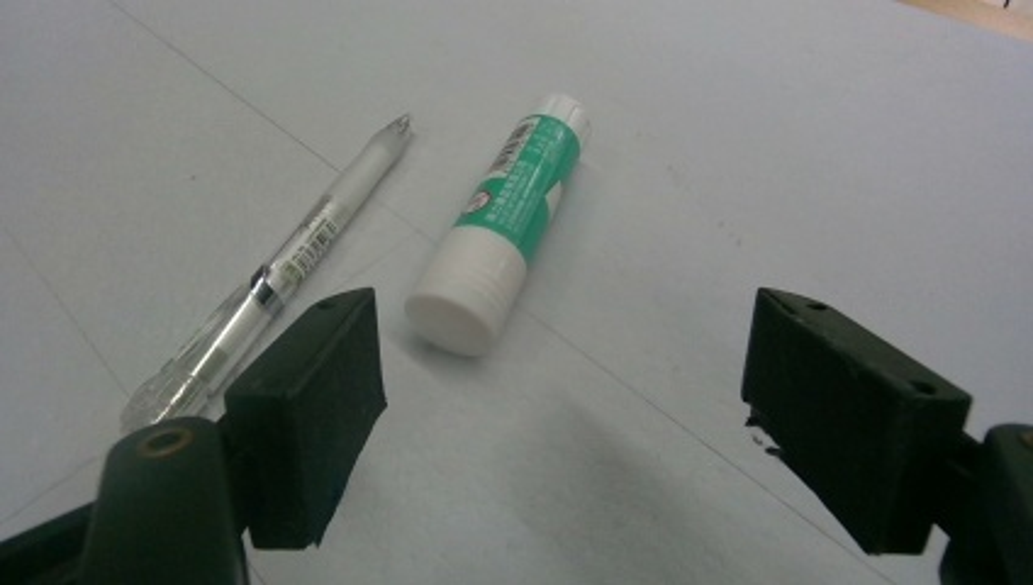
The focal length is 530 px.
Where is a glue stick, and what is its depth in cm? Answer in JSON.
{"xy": [468, 286], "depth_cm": 13.4}
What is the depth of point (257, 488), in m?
0.065
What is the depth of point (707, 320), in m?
0.160
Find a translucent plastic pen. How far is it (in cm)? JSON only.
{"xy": [174, 396], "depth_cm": 13.8}
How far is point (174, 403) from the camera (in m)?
0.135
